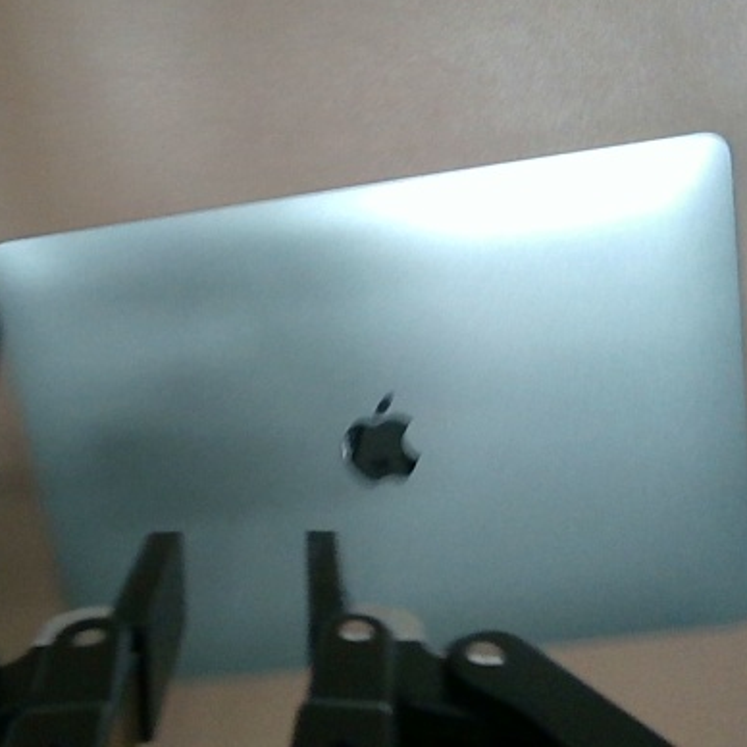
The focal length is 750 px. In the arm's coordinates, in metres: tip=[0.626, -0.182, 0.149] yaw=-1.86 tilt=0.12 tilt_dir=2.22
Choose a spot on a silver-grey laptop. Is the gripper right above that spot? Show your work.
Silver-grey laptop: at (228, 366)
Going straight down, the gripper lands at: (291, 376)
Offset right in the image ~ -0.026 m
Offset up in the image ~ 0.005 m
Image right, in the arm's axes = (cos(yaw), sin(yaw)) = (cos(-1.86), sin(-1.86)) = (-0.285, -0.958)
Image up, in the arm's axes = (-sin(yaw), cos(yaw)) = (0.958, -0.285)
Move = offset right * image right + offset up * image up = -0.026 * (-0.285, -0.958) + 0.005 * (0.958, -0.285) = (0.012, 0.023) m
New position = tip + move = (0.626, -0.182) + (0.012, 0.023) = (0.638, -0.159) m
Distance to move = sqrt(0.012**2 + 0.023**2) = 0.026 m
Lined up (within 0.02 m)? 0.026 >= 0.02, so no
